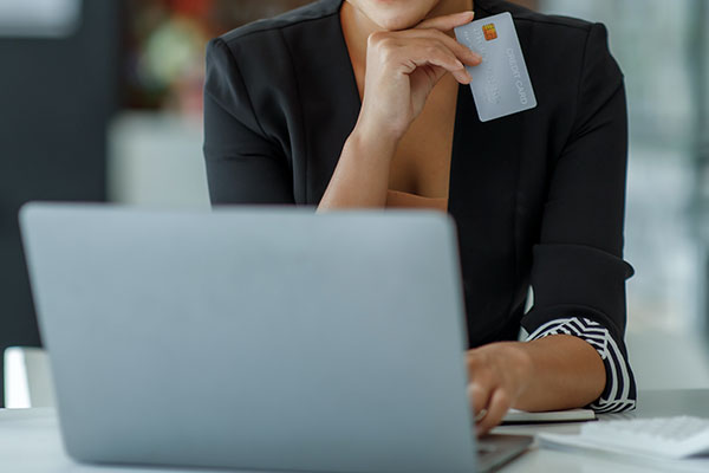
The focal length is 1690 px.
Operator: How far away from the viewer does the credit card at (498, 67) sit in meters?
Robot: 1.4 m
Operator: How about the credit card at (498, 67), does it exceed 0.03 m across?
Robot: yes
